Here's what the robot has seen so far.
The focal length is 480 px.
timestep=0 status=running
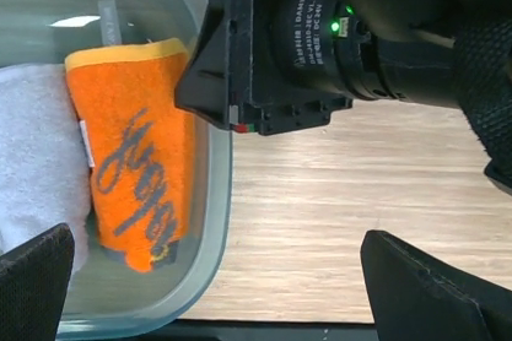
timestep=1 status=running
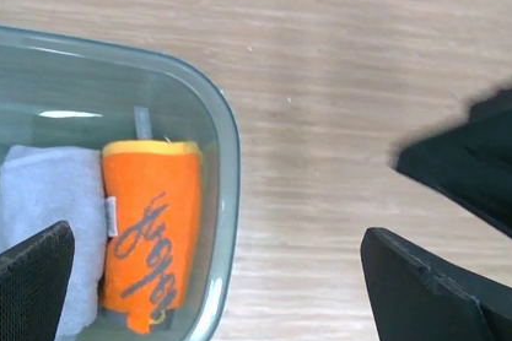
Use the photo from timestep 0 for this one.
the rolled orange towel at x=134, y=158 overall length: 14.4 centimetres
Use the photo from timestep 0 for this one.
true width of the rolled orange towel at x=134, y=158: 6.6 centimetres
